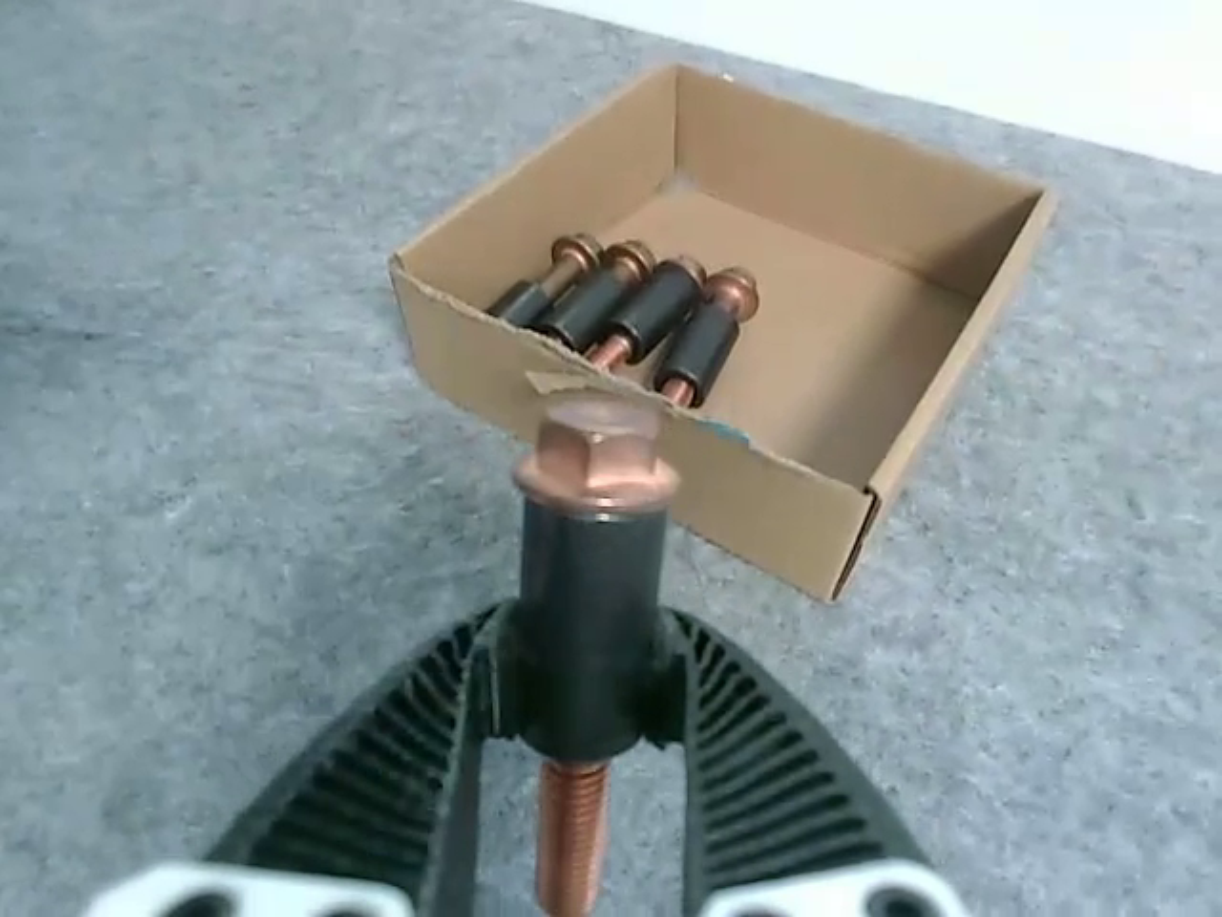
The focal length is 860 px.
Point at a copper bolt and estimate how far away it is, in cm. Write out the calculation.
Pixel: (575, 253)
Edges: (539, 279), (594, 240)
Size in the image = √((594 − 539)² + (279 − 240)²) = 67 px
Physical size ≈ 2.4 cm
Depth = focal length × physical size ÷ size in the image = 860 × 2.4 ÷ 67 = 30.8 cm
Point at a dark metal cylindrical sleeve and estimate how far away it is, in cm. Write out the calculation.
Pixel: (701, 344)
Edges: (672, 340), (723, 366)
Size in the image = √((723 − 672)² + (366 − 340)²) = 57 px
Physical size ≈ 1.9 cm
Depth = focal length × physical size ÷ size in the image = 860 × 1.9 ÷ 57 = 28.7 cm
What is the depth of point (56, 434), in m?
0.27
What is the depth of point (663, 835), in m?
0.20
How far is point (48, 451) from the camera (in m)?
0.26
